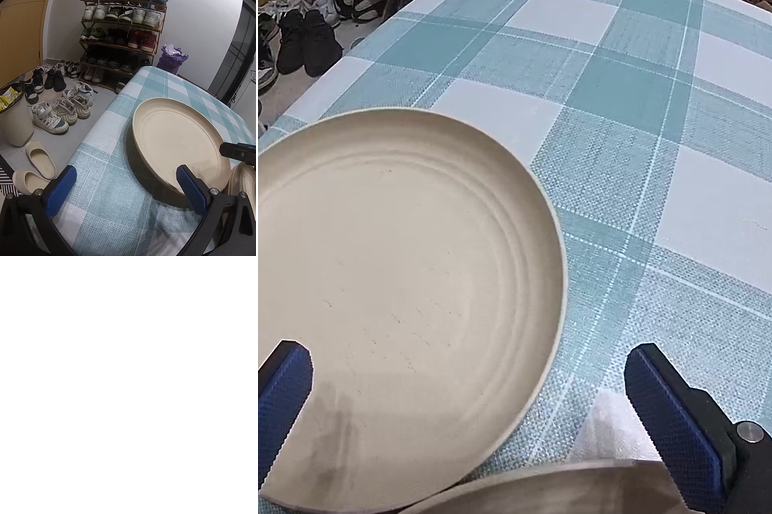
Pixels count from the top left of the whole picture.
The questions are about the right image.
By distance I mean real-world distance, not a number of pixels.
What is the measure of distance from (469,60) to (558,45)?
67 millimetres

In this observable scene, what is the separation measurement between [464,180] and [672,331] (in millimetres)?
120

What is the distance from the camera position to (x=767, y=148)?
0.705ft

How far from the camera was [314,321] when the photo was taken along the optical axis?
6.76 inches

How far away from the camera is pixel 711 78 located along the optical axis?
24.6 centimetres

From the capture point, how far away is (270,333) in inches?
6.61

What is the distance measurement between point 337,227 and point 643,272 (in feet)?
0.496

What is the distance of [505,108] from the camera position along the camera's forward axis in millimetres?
234

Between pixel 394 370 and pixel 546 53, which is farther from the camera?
pixel 546 53

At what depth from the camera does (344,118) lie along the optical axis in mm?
199

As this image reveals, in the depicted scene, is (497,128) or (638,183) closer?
(638,183)

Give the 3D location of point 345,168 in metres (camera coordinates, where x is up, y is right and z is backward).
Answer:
(0.048, -0.092, -0.203)

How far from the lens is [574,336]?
0.552 feet

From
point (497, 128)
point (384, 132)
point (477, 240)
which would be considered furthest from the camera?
point (497, 128)

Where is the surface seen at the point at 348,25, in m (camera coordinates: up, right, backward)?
(0.768, -0.536, -1.093)

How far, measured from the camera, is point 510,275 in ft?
0.564

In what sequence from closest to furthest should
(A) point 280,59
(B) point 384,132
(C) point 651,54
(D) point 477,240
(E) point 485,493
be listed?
(E) point 485,493, (D) point 477,240, (B) point 384,132, (C) point 651,54, (A) point 280,59

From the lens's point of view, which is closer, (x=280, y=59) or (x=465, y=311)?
(x=465, y=311)

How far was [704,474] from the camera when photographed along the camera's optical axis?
0.224 feet

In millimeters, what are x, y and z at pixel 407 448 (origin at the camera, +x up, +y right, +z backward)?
(-76, -40, -142)

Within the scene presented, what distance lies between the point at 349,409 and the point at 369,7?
1309 millimetres

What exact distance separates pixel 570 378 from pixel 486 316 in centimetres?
4.4

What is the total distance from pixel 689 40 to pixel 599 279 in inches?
8.94
